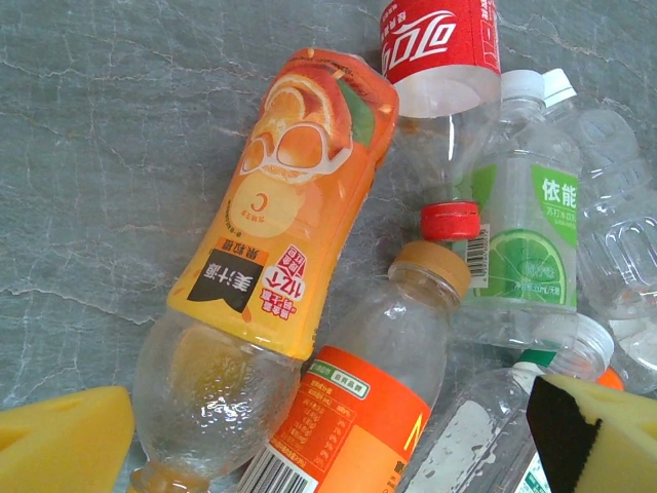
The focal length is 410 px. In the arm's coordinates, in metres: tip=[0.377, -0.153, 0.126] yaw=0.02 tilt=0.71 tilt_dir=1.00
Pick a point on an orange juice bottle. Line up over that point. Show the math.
Orange juice bottle: at (220, 362)
Spot straight below the gripper: (265, 363)
Offset right in the image ≈ -0.015 m
Offset up in the image ≈ 0.001 m
Image right, in the arm's axes = (cos(yaw), sin(yaw)) = (cos(0.02), sin(0.02)) = (1.000, 0.020)
Image up, in the arm's axes = (-sin(yaw), cos(yaw)) = (-0.020, 1.000)
Move = offset right · image right + offset up · image up = -0.015 · (1.000, 0.020) + 0.001 · (-0.020, 1.000) = (-0.015, 0.001) m
New position = tip + move = (0.377, -0.153) + (-0.015, 0.001) = (0.362, -0.152) m
Length of the move = √((-0.015)² + 0.001²) = 0.015 m
Lined up before moving (within 0.02 m)? 0.015 < 0.02, so yes
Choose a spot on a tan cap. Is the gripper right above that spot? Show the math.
Tan cap: at (429, 256)
Spot straight below the gripper: (265, 363)
Offset right in the image ≈ 0.089 m
Offset up in the image ≈ 0.042 m
Image right, in the arm's axes = (cos(yaw), sin(yaw)) = (cos(0.02), sin(0.02)) = (1.000, 0.020)
Image up, in the arm's axes = (-sin(yaw), cos(yaw)) = (-0.020, 1.000)
Move = offset right · image right + offset up · image up = 0.089 · (1.000, 0.020) + 0.042 · (-0.020, 1.000) = (0.088, 0.044) m
New position = tip + move = (0.377, -0.153) + (0.088, 0.044) = (0.465, -0.109) m
Length of the move = √(0.088² + 0.044²) = 0.098 m
Lined up (within 0.02 m)? 0.098 ≥ 0.02, so no
